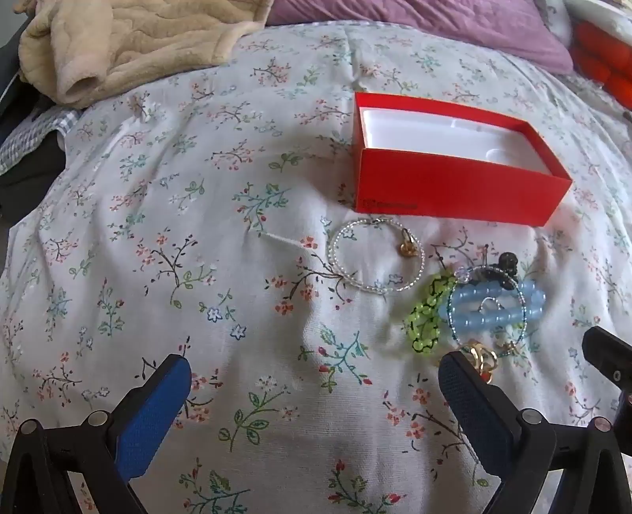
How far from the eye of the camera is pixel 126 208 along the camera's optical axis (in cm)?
23.9

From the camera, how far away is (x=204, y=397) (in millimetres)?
143

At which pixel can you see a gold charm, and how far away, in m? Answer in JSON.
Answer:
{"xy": [408, 248], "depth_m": 0.195}

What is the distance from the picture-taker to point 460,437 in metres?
0.124

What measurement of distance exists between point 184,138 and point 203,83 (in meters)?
0.144

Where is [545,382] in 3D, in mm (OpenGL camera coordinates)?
(150, -76, -135)

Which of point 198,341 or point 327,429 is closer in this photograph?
point 327,429

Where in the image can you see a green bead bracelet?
[428, 312]

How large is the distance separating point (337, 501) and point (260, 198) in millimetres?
207

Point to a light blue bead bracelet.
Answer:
(495,308)

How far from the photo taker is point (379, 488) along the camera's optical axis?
0.112 meters

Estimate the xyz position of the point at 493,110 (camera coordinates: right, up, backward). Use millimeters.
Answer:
(245, 215, -304)

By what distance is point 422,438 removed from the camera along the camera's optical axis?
130 mm

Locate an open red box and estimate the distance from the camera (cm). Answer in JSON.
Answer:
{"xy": [454, 189], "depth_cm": 18.7}

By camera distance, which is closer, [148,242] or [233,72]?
[148,242]

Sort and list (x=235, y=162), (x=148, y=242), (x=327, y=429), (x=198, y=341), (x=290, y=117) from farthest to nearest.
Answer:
1. (x=290, y=117)
2. (x=235, y=162)
3. (x=148, y=242)
4. (x=198, y=341)
5. (x=327, y=429)

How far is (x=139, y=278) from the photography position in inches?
7.32

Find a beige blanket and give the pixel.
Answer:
(118, 43)

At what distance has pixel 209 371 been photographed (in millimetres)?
152

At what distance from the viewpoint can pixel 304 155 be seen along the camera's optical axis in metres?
0.238

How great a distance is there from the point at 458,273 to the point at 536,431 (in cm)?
14.0

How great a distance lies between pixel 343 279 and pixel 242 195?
4.23 inches
